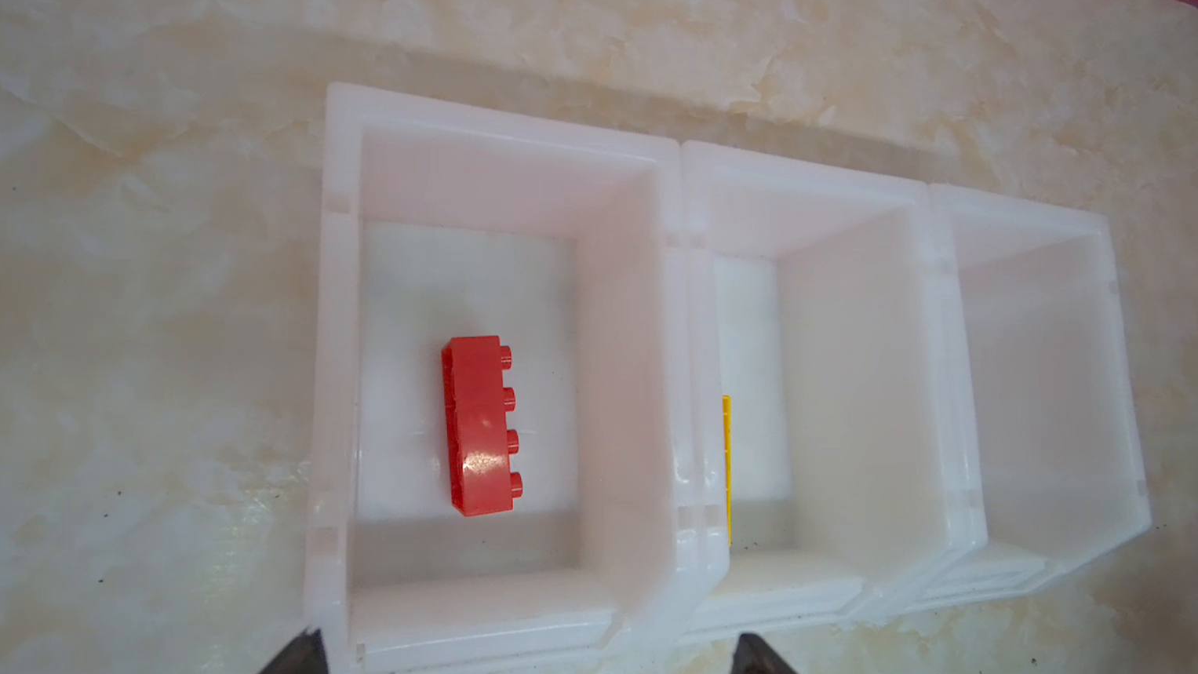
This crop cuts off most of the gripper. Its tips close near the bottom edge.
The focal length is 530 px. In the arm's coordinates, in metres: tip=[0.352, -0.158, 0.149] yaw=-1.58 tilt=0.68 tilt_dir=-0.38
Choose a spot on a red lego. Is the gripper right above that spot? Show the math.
Red lego: at (478, 402)
Spot straight below the gripper: (434, 539)
Gap right in the image ≈ 0.012 m
Gap up in the image ≈ 0.052 m
Image right, in the arm's axes = (cos(yaw), sin(yaw)) = (cos(-1.58), sin(-1.58)) = (-0.009, -1.000)
Image up, in the arm's axes = (-sin(yaw), cos(yaw)) = (1.000, -0.009)
Move = gap right × image right + gap up × image up = 0.012 × (-0.009, -1.000) + 0.052 × (1.000, -0.009) = (0.052, -0.012) m
Target = tip + move = (0.352, -0.158) + (0.052, -0.012) = (0.404, -0.170) m
Distance to move = √(0.052² + (-0.012)²) = 0.053 m
Lined up (within 0.02 m)? 0.053 ≥ 0.02, so no
